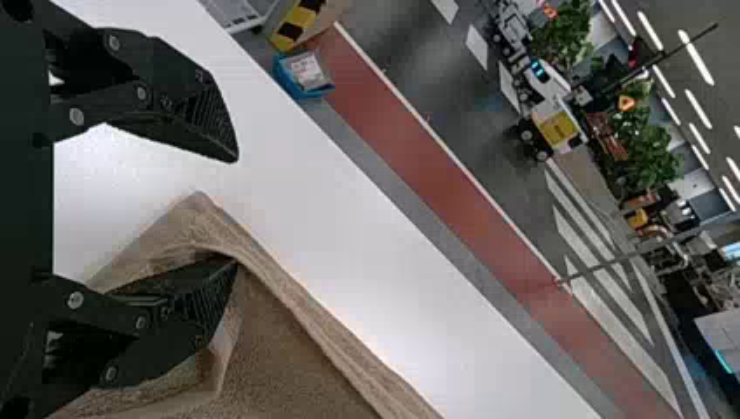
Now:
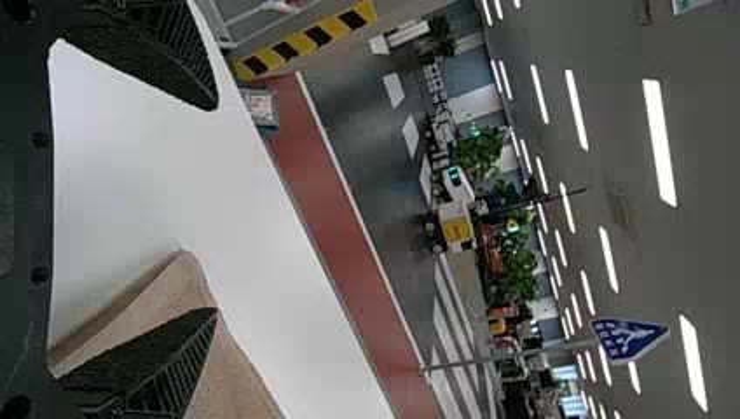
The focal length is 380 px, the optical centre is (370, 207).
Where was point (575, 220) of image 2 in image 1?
[710, 69]
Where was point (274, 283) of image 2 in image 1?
[323, 218]
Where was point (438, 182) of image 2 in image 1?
[524, 85]
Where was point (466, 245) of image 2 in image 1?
[574, 141]
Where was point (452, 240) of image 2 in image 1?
[557, 141]
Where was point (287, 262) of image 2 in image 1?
[333, 193]
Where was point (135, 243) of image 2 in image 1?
[123, 207]
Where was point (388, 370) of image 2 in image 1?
[522, 290]
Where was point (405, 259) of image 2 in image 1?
[509, 177]
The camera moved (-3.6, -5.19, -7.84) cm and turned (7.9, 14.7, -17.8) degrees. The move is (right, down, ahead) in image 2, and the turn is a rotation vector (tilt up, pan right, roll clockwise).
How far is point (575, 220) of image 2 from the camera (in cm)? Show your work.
Match in image 1: (710, 69)
Lens distortion: small
Without the rotation = (710, 69) rotated by (-7.9, -14.7, 17.8) degrees = (574, 219)
Disparity in x = 574 - 575 = -1 px, too small to triangulate
Depth ≈ 815.2 cm
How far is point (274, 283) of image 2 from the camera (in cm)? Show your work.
Match in image 1: (323, 218)
Lens distortion: small
Without the rotation = (323, 218) rotated by (-7.9, -14.7, 17.8) degrees = (209, 241)
Disparity in x = 209 - 274 = -65 px
Pixels from centre = 209 - 370 = -161 px
Depth = (focal length · move right - pixels from centre · move ahead) / disparity = (380 · (-3.6) - (-161) · (-7.84)) / (-65) = (-1368 - 1262.24) / (-65) = -2630.24 / (-65) = 40.5 cm
